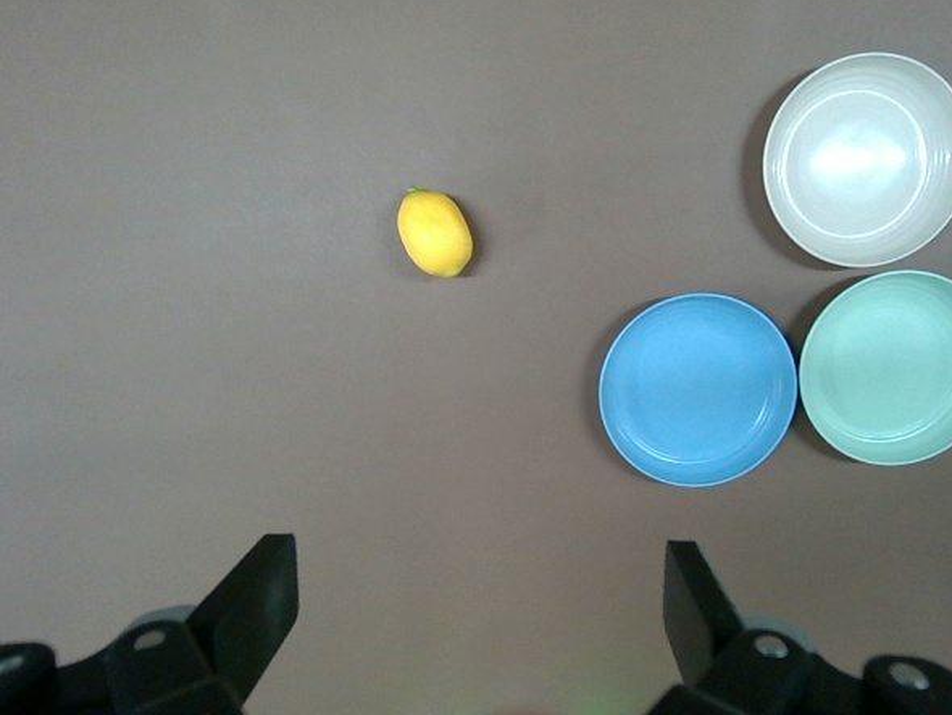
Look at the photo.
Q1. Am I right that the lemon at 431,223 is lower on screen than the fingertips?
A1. no

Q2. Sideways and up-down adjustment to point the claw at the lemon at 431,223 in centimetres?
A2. 7.2 left, 12.7 up

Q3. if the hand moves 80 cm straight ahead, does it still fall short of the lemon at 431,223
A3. no

